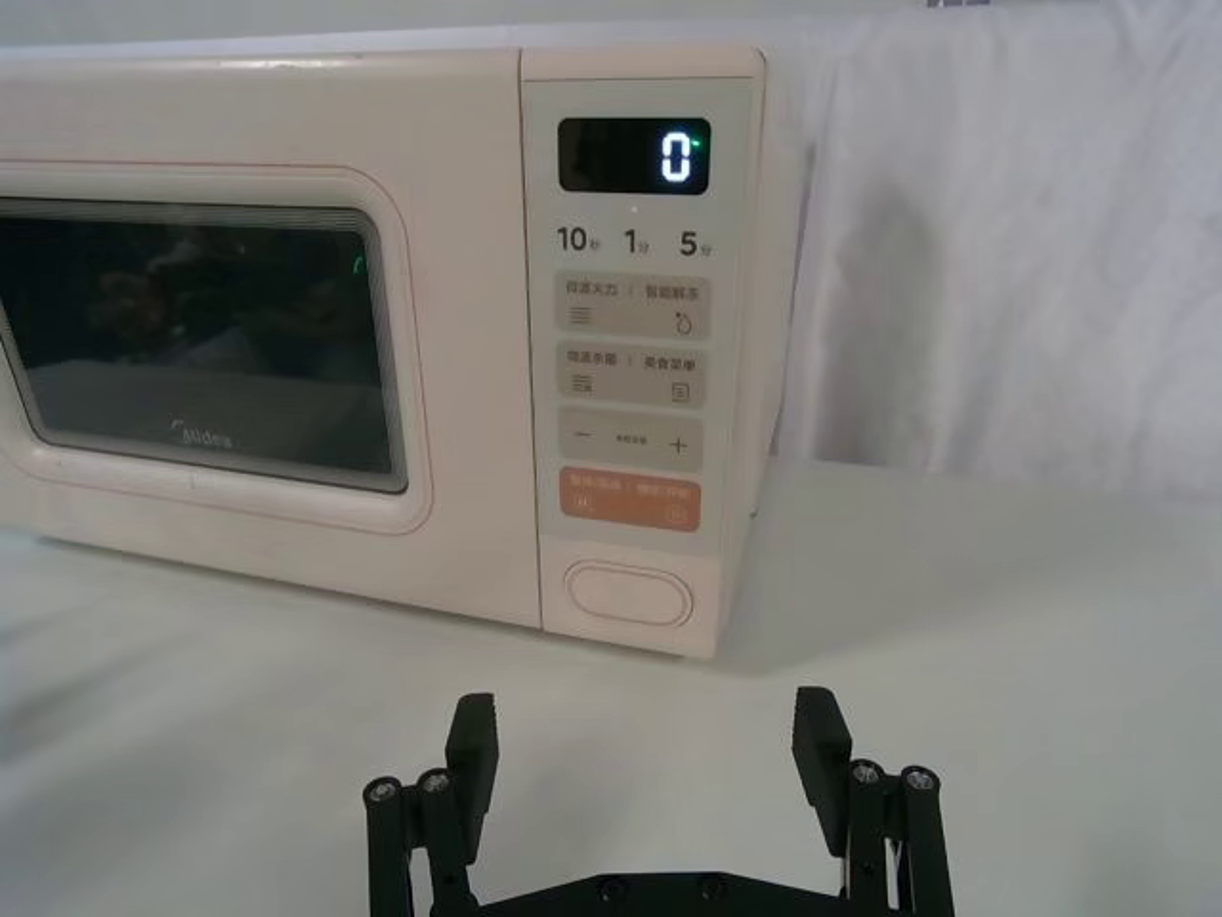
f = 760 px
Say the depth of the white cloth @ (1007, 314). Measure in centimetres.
55.7 cm.
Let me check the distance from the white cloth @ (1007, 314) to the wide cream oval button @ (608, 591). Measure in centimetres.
41.0 cm.
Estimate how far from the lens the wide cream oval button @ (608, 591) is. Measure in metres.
0.329 m.
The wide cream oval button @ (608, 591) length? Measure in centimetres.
5.5 cm.
